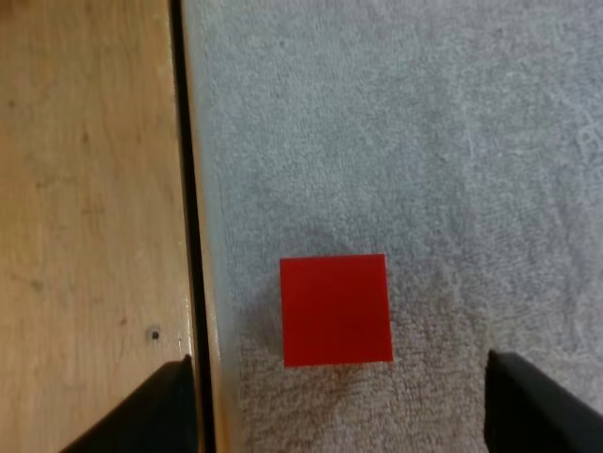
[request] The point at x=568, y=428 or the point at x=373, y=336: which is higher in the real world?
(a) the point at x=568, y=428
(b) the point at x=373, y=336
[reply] a
